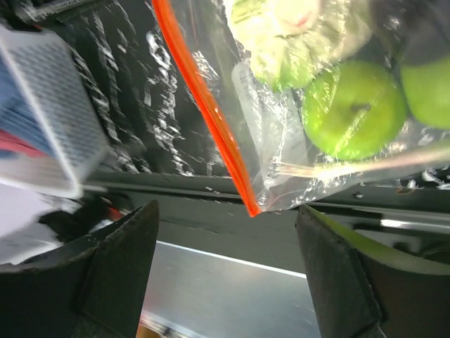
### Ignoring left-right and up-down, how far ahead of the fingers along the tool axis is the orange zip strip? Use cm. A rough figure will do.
12 centimeters

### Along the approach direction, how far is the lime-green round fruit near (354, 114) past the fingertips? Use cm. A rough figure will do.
8 centimeters

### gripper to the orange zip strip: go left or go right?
left

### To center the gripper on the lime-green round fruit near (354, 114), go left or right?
right

